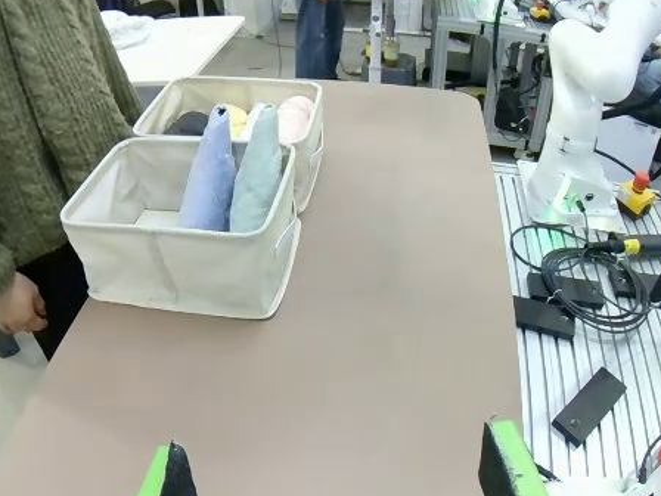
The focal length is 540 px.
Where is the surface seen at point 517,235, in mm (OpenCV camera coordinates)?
(386, -30, 1062)

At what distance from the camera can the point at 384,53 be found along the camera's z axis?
2707 millimetres

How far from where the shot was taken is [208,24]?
5.538 feet

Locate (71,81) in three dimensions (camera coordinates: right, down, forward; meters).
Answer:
(-0.373, -0.252, 0.698)

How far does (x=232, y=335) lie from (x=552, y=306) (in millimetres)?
567

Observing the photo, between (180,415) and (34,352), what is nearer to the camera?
(180,415)

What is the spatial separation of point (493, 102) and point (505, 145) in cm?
25.6

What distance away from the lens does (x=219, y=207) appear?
2.317 ft

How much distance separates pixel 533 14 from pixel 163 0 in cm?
275.3

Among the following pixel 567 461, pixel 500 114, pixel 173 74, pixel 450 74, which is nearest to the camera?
pixel 567 461

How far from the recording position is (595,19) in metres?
2.199

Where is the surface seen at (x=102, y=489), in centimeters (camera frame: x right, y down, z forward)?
(-24.3, 25.8, 49.7)

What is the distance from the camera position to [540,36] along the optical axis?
7.414 ft

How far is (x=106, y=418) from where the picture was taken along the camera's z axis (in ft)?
1.850

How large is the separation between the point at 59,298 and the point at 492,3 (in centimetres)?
251.0

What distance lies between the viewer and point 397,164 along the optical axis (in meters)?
0.973

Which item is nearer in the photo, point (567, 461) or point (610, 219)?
point (567, 461)

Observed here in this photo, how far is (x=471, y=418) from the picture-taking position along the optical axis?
1.911 ft

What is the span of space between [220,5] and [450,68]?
2144 mm

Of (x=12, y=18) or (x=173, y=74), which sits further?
(x=173, y=74)

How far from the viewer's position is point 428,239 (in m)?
0.817

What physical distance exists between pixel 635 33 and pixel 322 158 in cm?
63.5

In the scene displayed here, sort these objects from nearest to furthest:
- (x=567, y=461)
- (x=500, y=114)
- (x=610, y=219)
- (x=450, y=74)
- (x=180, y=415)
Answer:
(x=180, y=415), (x=567, y=461), (x=610, y=219), (x=500, y=114), (x=450, y=74)
